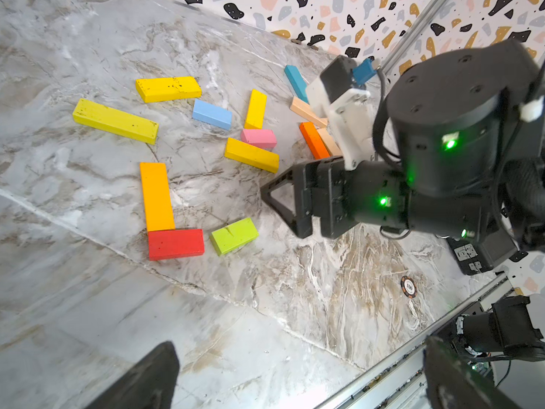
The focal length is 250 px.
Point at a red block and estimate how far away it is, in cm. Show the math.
Position in the image: (169, 243)
Edges: (175, 230), (176, 257)
Apparent size = sqrt((176 - 175)^2 + (257 - 230)^2) = 27 px
True size: about 3.2 cm
Depth = focal length * true size / apparent size = 250 * 3.2 / 27 = 29.6 cm
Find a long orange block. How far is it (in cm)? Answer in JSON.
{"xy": [312, 137], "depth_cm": 50.3}
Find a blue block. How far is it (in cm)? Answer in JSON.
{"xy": [208, 114], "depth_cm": 40.0}
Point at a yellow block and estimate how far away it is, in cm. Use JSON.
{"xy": [95, 115], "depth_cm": 31.7}
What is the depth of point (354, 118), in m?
0.225
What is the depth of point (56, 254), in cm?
25.3
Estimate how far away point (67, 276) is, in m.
0.250
